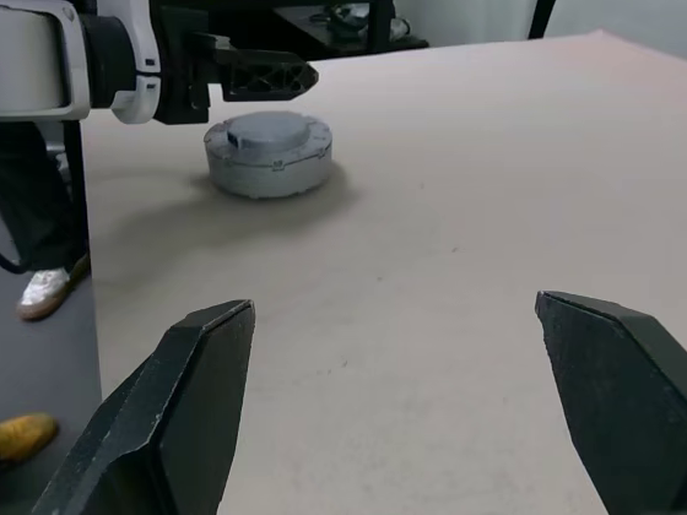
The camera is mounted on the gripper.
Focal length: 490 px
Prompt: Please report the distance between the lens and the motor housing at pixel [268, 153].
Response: 329mm.

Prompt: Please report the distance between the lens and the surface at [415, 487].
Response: 183mm.

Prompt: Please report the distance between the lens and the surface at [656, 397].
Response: 66mm.

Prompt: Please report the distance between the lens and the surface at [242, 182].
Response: 335mm.

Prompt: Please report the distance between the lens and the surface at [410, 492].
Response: 182mm.

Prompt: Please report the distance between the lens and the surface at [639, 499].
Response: 68mm.

